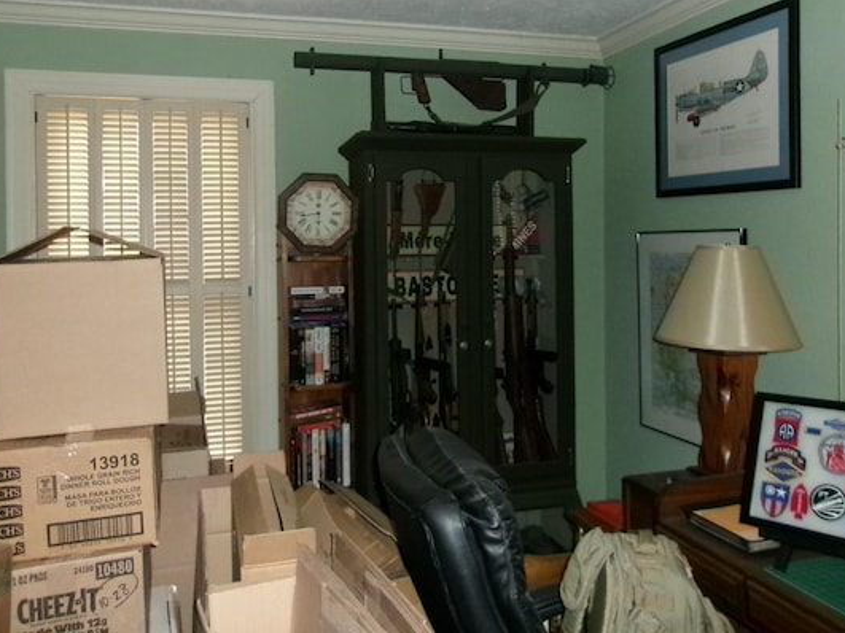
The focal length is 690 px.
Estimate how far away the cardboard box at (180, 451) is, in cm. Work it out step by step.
Edges: (182, 423), (182, 479)
Actual size ≈ 16.8 cm
Apparent size = 479 - 423 = 56 px
Distance from the camera = focal length × actual size / apparent size = 690 × 16.8 / 56 = 207.0 cm
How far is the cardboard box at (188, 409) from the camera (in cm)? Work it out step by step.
Edges: (168, 407), (204, 407)
Actual size ≈ 12.6 cm
Apparent size = 204 - 168 = 36 px
Distance from the camera = focal length × actual size / apparent size = 690 × 12.6 / 36 = 241.5 cm
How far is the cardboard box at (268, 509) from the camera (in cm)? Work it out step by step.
Edges: (263, 454), (278, 577)
Actual size ≈ 33.0 cm
Apparent size = √((278 - 263)² + (577 - 454)²) = 124 px
Distance from the camera = focal length × actual size / apparent size = 690 × 33.0 / 124 = 183.6 cm
